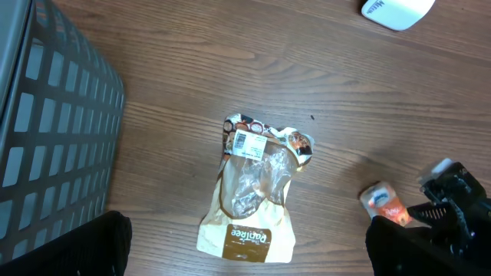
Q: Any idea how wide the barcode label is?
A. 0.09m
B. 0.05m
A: B.
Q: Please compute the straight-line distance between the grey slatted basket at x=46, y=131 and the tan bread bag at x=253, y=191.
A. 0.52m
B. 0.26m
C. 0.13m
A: B.
